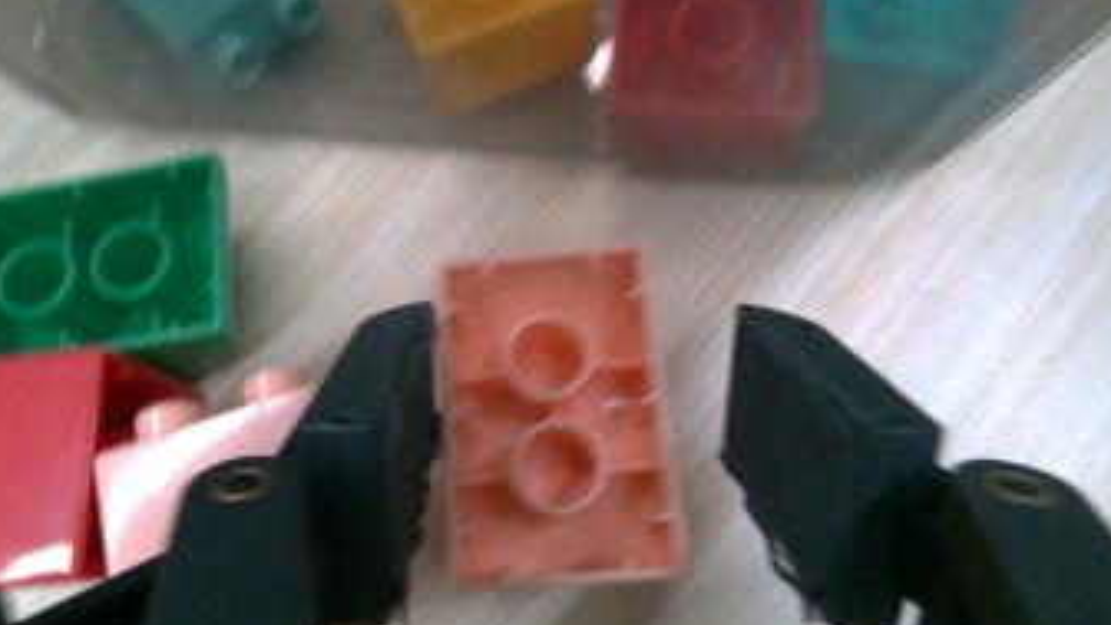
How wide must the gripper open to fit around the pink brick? About 2.8 centimetres.
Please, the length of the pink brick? It's about 4.2 centimetres long.
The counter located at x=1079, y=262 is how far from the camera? Maybe 12.8 centimetres.
